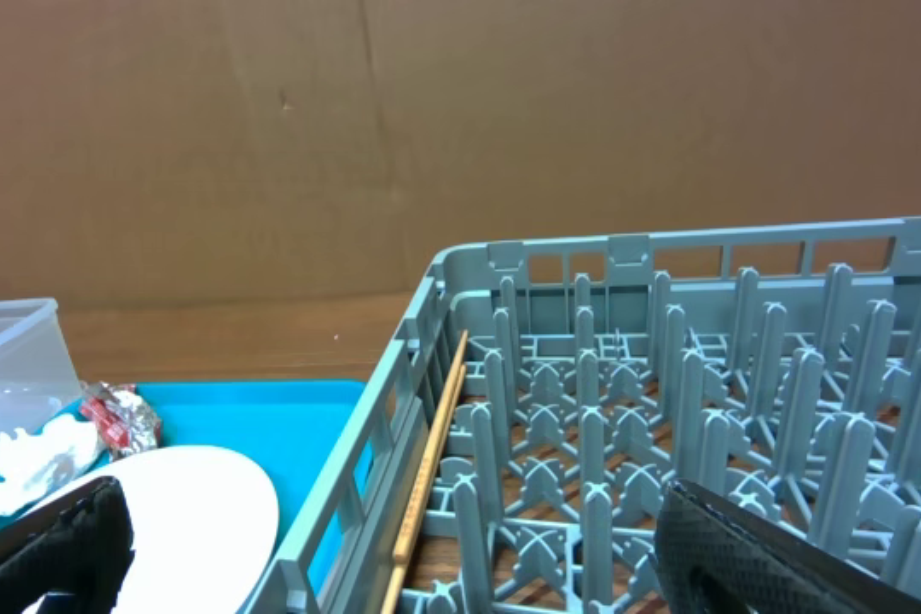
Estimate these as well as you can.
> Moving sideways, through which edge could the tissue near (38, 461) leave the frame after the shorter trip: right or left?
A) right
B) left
B
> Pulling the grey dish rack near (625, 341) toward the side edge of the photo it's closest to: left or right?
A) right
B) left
A
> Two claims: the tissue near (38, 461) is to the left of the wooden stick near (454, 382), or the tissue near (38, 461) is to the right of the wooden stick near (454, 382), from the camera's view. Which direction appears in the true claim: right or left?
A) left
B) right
A
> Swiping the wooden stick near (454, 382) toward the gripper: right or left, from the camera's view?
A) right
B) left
B
